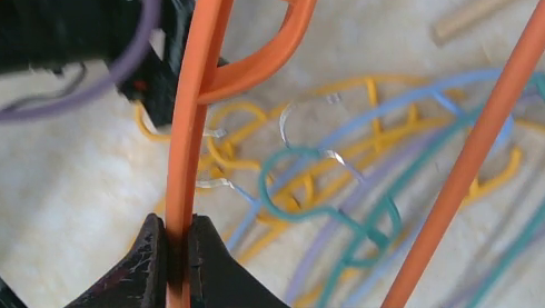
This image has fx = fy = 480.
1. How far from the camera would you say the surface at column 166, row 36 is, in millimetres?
285
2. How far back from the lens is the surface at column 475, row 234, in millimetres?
402
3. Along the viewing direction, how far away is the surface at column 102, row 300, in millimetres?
77
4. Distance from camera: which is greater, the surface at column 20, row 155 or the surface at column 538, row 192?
surface at column 20, row 155
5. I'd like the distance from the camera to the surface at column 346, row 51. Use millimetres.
430
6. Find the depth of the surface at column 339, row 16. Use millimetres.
433
